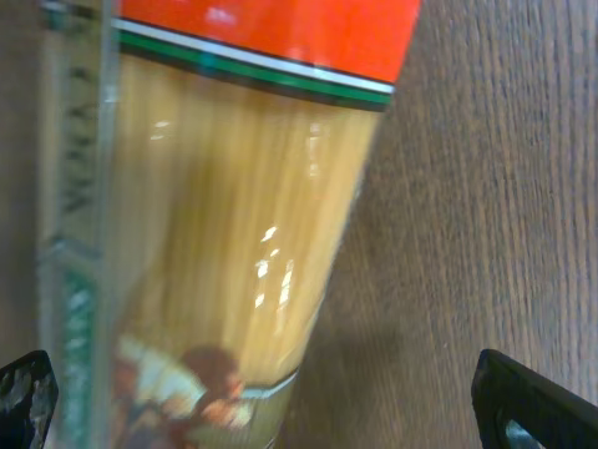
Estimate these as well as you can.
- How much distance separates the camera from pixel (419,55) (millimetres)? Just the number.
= 99
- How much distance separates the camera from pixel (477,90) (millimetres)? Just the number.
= 100
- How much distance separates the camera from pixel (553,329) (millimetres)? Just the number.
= 120
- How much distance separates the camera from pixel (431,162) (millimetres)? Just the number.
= 108
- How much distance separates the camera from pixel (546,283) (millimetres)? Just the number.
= 115
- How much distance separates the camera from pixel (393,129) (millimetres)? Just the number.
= 106
